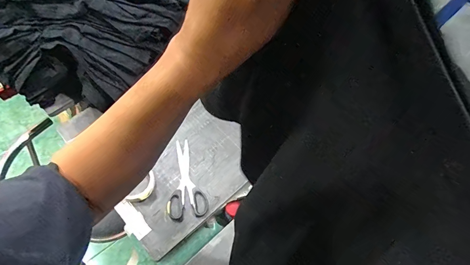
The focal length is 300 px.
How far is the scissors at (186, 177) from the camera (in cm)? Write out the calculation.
Edges: (185, 139), (200, 217)
Real size across the line of sight ≈ 19.3 cm
Size in pixels = √((200 − 185)² + (217 − 139)²) = 79 px
Depth = focal length × real size / size in pixels = 300 × 19.3 / 79 = 73.3 cm
